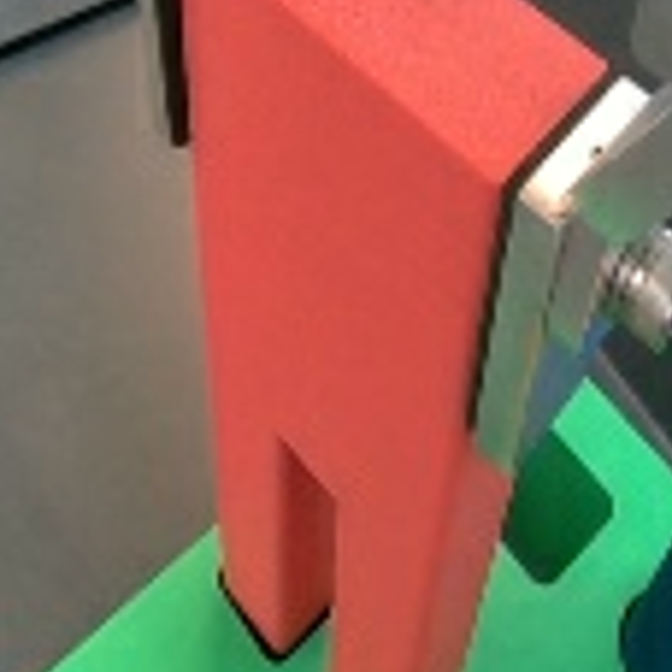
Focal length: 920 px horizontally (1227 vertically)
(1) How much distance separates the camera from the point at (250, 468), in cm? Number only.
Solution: 19.7
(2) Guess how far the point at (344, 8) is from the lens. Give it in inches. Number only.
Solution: 4.9
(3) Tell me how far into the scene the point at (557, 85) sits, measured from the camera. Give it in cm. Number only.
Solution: 11.6
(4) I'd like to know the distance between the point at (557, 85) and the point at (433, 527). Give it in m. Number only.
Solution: 0.059
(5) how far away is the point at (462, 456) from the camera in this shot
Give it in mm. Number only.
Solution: 139
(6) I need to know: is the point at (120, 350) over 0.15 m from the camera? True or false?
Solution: true
